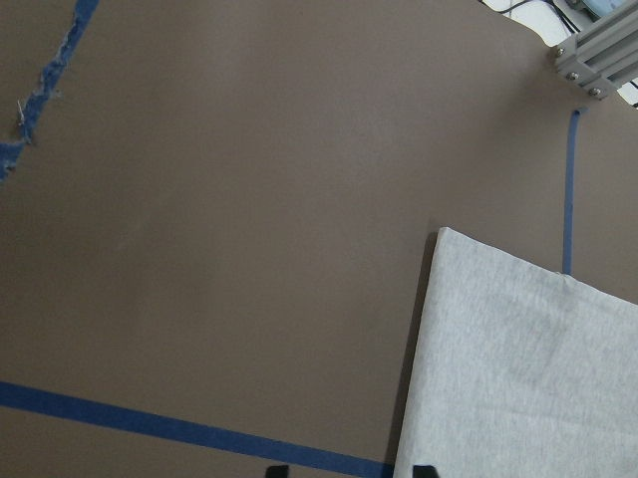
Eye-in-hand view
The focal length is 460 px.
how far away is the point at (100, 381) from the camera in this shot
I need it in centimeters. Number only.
22.5
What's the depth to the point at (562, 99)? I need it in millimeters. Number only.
441
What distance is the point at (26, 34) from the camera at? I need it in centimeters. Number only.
24.9
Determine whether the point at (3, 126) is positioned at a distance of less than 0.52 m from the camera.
yes
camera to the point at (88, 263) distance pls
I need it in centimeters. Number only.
23.5
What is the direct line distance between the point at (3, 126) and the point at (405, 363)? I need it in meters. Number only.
0.264
